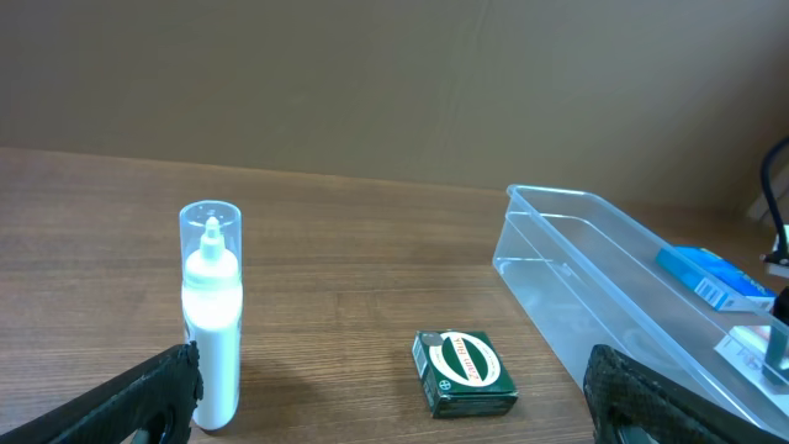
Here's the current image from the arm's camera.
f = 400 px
Suppose the image is cut in two down the middle and only the left piece is saved. Is the part of the container at (596, 291) in the saved piece?
no
Scanning the photo from its right edge to its left, does the centre come before or after the container at (596, 291)?
after
